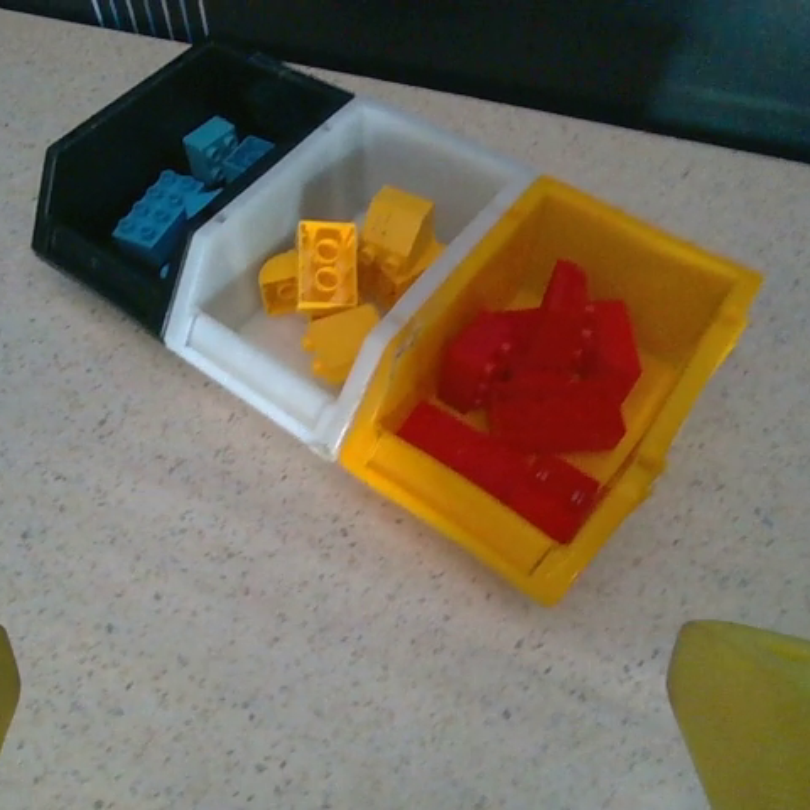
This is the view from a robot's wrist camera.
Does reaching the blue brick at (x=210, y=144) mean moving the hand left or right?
left
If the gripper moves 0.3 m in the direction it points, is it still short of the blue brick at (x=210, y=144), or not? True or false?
true
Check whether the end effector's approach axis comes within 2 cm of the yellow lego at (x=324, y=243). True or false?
true
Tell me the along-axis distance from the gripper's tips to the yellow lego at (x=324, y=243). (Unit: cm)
29.6 cm
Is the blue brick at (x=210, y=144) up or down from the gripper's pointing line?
up
